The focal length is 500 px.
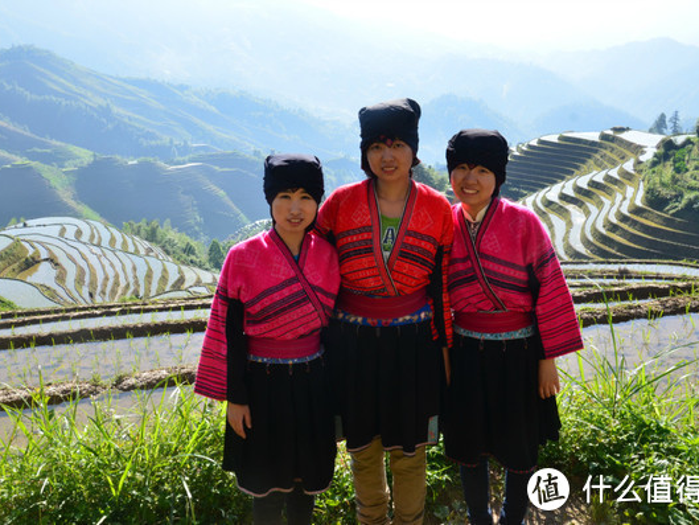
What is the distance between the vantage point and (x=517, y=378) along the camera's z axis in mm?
2079

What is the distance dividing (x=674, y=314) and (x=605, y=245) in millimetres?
19988

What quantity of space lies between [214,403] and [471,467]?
1.35m

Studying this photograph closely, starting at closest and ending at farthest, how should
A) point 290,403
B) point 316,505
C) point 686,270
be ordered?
1. point 290,403
2. point 316,505
3. point 686,270

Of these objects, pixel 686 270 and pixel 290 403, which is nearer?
pixel 290 403

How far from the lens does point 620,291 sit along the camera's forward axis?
7.70m

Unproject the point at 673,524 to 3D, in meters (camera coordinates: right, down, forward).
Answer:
(1.37, 1.10, 2.08)

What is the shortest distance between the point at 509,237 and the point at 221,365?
1283 millimetres

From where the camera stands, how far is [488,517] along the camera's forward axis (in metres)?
2.23

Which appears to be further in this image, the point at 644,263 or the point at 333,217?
the point at 644,263

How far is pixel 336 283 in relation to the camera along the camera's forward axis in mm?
2071

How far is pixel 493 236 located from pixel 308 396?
1009mm

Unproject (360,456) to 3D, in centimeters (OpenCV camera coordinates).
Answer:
(5, 84, 214)

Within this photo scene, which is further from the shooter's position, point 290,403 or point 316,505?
point 316,505

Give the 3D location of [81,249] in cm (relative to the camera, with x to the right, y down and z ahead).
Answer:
(-1244, -61, 2318)

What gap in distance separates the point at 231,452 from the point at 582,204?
3108 centimetres

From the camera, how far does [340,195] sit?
215 centimetres

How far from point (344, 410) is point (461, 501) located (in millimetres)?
915

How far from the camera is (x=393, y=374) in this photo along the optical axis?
206 centimetres

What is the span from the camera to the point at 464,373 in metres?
2.13

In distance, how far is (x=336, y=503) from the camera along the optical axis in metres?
2.37

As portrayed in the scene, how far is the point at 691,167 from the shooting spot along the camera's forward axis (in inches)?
1038

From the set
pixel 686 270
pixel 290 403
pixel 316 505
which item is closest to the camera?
pixel 290 403
